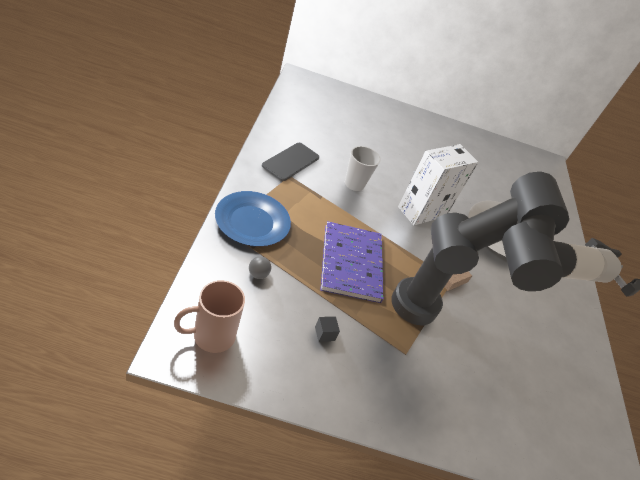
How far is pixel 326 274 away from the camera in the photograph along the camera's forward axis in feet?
3.429

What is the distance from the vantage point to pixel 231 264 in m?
1.024

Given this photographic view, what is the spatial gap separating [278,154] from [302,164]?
62 mm

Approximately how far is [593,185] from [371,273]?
2668 millimetres

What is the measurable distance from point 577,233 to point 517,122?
0.398 meters

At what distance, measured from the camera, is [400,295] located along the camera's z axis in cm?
103.0

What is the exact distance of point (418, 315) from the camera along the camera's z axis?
1.012m

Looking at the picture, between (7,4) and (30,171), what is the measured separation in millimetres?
1380

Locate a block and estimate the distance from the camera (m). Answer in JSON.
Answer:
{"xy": [327, 329], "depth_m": 0.940}

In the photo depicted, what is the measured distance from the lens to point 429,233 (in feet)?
4.045

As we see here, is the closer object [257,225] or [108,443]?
[257,225]

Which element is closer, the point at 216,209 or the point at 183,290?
the point at 183,290

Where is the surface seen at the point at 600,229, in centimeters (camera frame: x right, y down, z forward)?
(153.1, -5.7, 292.5)

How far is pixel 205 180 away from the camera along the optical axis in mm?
2395

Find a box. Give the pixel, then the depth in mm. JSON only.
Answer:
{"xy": [437, 183], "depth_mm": 1145}

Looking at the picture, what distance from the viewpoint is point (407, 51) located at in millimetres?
1502

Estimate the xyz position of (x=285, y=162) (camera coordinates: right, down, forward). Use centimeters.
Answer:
(-8.1, -18.2, 125.7)

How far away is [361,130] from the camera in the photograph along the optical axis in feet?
4.754

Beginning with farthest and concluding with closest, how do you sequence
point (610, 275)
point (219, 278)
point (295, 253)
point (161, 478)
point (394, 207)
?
point (161, 478) → point (394, 207) → point (295, 253) → point (219, 278) → point (610, 275)
